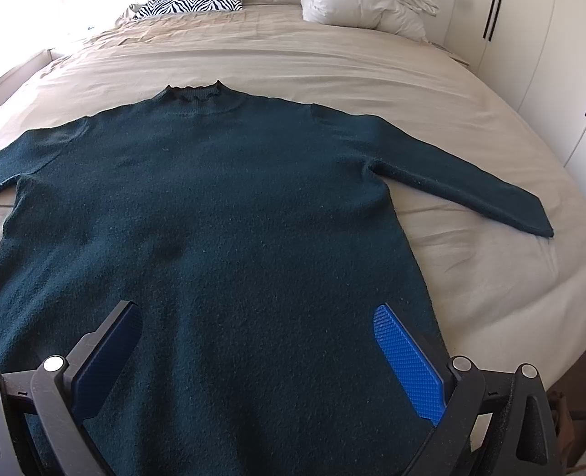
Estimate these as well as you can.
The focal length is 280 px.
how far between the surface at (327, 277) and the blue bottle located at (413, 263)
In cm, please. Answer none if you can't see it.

none

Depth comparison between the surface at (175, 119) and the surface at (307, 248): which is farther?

the surface at (175, 119)

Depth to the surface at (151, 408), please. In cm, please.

15.5 cm

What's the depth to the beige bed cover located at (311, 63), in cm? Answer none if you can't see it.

55.8 cm

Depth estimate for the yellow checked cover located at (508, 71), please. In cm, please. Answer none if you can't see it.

none

